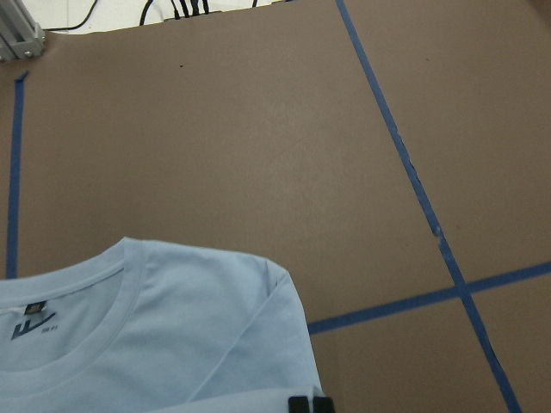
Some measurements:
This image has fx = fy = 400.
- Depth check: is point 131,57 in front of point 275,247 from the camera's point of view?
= No
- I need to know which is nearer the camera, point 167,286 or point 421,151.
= point 167,286
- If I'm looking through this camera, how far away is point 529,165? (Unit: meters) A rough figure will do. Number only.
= 0.42
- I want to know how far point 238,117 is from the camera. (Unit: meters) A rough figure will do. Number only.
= 0.44
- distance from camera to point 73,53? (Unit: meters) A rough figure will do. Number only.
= 0.48
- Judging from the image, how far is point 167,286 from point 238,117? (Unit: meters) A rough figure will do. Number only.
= 0.20
